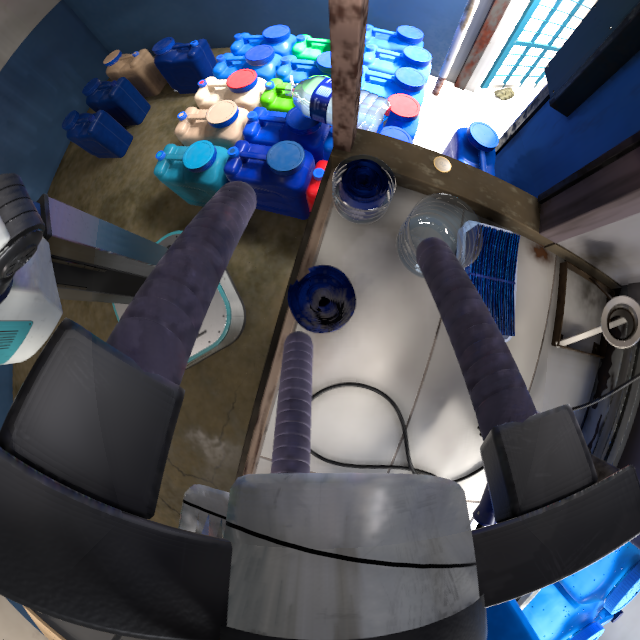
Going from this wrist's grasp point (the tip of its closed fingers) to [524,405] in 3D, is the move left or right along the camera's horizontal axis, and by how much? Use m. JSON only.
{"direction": "right", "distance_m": 0.049}

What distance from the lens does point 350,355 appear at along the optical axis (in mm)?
386

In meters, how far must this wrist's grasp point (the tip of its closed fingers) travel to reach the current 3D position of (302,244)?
0.275

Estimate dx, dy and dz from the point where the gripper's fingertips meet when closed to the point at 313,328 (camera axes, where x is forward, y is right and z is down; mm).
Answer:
(194, -9, 36)

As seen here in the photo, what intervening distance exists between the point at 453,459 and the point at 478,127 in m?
1.103

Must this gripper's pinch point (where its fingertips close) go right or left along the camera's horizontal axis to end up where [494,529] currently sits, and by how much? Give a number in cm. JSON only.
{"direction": "right", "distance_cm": 3.2}

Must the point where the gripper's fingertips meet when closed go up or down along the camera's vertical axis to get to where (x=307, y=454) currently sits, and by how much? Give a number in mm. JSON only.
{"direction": "down", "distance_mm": 84}

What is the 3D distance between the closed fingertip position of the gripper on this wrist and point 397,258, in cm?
27.2

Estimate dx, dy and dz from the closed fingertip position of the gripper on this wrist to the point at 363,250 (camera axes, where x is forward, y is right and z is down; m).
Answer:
(0.247, 0.057, -0.068)

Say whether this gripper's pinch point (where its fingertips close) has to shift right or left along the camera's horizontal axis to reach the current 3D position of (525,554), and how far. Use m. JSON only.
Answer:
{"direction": "right", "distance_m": 0.038}

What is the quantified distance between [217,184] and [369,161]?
84.4 cm

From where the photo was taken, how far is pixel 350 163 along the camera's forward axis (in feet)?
1.050

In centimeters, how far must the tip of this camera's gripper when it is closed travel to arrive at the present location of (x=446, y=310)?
6.5

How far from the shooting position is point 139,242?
78.7cm

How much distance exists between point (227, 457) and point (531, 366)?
4.341 ft

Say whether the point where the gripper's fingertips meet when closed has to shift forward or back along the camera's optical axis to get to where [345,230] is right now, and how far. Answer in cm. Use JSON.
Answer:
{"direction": "forward", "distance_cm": 24.8}

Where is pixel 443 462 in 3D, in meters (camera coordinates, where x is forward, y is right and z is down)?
(0.377, 0.187, 0.216)

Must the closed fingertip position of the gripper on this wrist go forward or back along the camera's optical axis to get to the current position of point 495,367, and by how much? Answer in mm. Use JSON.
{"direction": "back", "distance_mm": 70}

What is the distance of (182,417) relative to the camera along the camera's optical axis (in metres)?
1.270

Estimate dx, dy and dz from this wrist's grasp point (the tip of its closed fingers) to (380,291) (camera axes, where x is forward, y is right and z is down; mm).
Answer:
(246, 79, -12)
